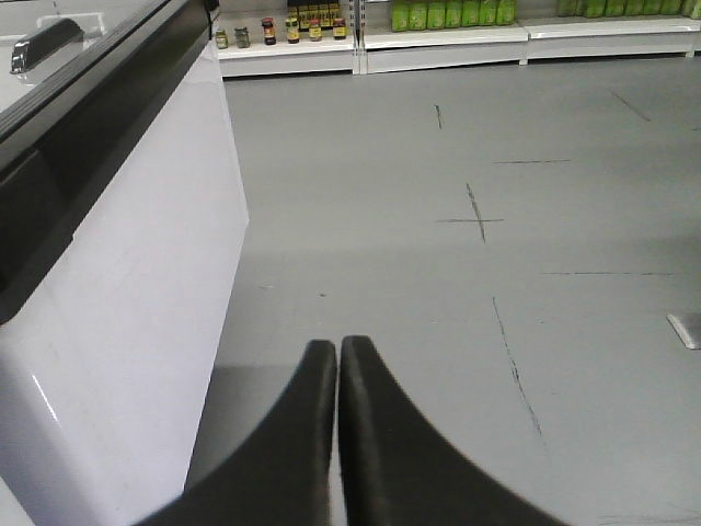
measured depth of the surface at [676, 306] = 140.3 cm
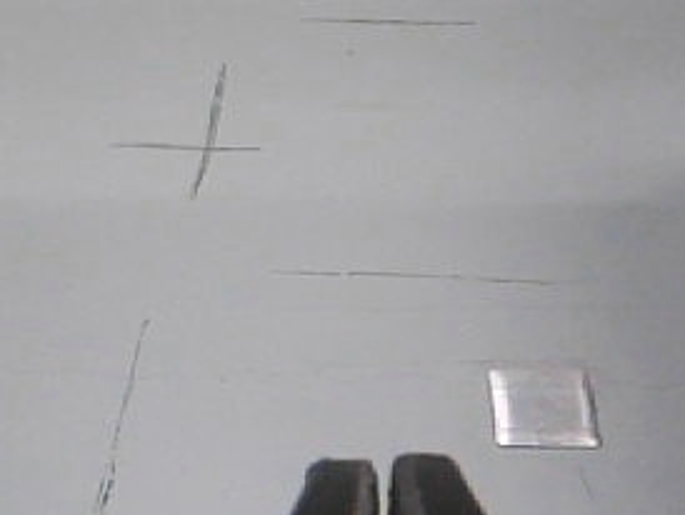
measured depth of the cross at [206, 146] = 184.1 cm
